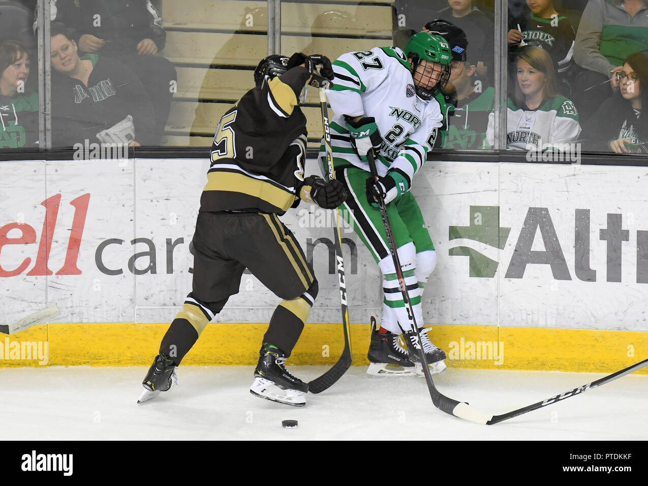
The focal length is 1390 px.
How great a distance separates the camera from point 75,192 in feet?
22.0

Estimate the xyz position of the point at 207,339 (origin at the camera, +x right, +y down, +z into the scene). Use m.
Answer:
(-0.57, 0.47, 6.75)

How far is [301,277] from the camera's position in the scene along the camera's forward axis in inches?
209

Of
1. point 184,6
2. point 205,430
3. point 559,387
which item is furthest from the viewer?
point 184,6

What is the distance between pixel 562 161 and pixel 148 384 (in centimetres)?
246

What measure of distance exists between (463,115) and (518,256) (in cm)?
86

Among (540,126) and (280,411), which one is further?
(540,126)

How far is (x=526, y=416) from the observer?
5.07 metres

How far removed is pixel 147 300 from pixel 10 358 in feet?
2.30

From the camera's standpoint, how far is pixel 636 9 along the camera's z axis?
271 inches

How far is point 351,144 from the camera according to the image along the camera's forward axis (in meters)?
6.26

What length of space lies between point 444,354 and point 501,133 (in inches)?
54.2

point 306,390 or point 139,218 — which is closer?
point 306,390

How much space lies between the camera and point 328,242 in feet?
22.3

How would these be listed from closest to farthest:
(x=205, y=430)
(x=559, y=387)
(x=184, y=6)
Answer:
(x=205, y=430), (x=559, y=387), (x=184, y=6)

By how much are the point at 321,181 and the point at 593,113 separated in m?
2.07

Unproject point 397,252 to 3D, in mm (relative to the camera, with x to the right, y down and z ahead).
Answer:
(322, 41, 6054)

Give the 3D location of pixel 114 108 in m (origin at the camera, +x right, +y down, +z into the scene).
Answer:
(-1.07, -0.68, 7.07)

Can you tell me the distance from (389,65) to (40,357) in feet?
7.16

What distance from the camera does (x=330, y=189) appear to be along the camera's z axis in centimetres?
535

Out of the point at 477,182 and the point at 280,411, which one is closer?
the point at 280,411

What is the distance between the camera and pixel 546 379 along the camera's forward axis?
626 centimetres

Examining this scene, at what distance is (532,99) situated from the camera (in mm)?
6979
